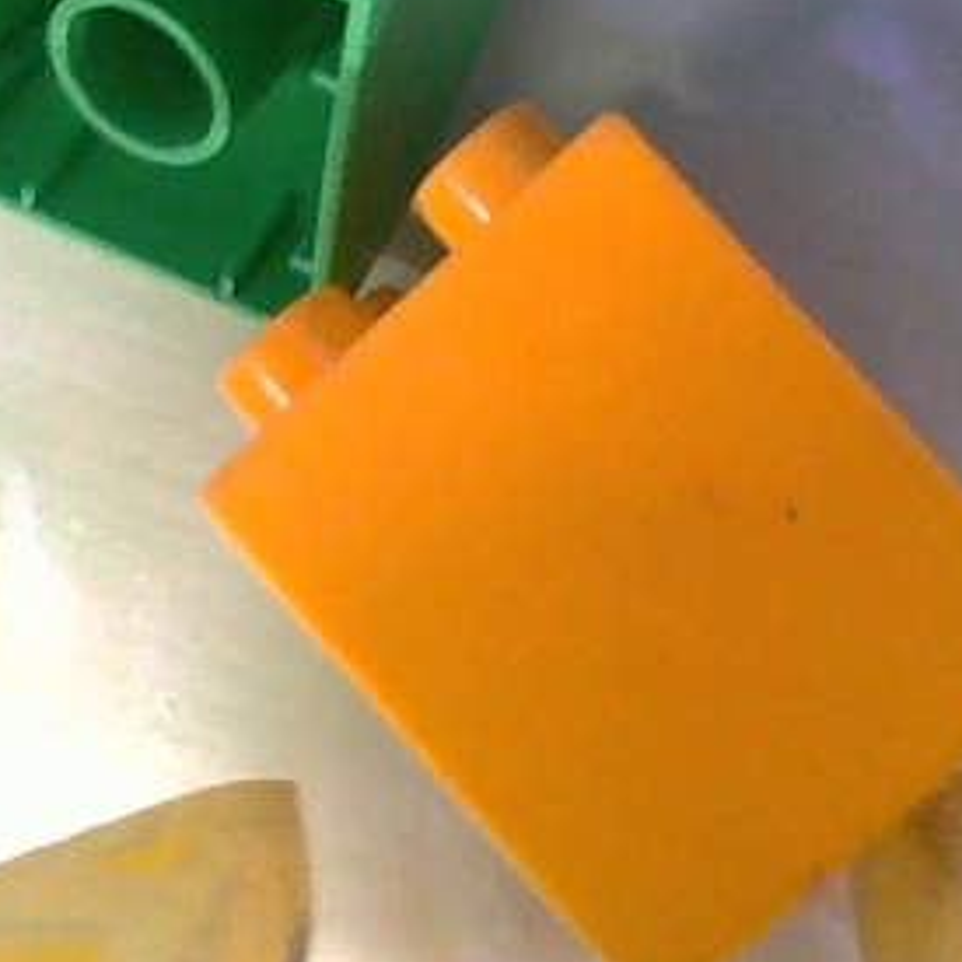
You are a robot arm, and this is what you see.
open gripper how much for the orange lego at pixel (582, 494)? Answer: 3.8 cm
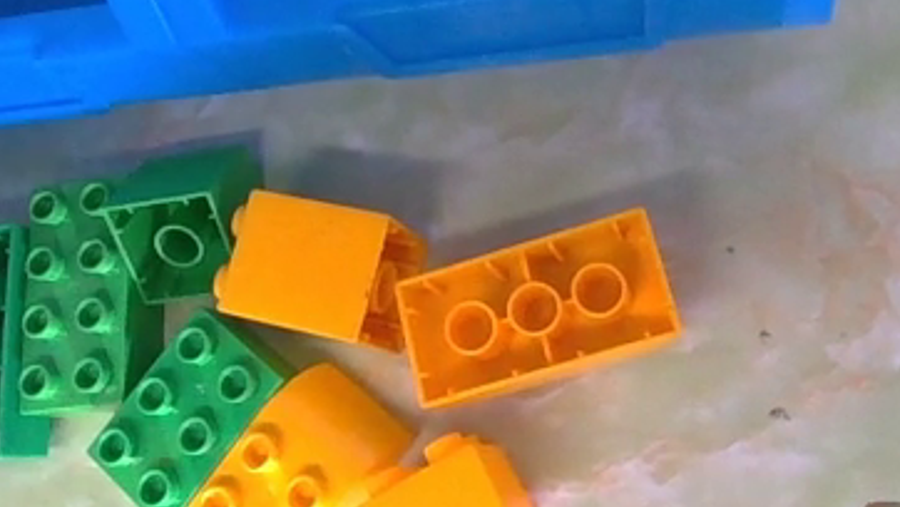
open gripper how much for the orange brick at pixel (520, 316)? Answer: 3.3 cm
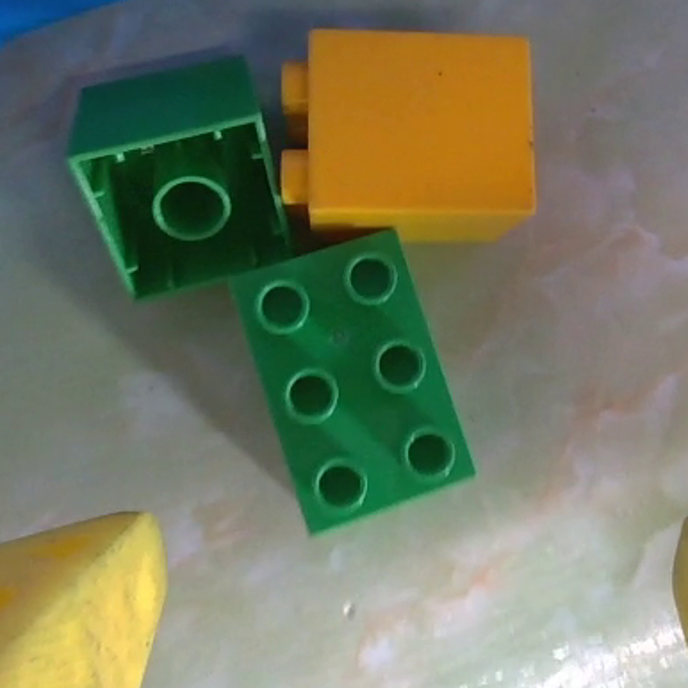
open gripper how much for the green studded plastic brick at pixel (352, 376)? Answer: 3.0 cm
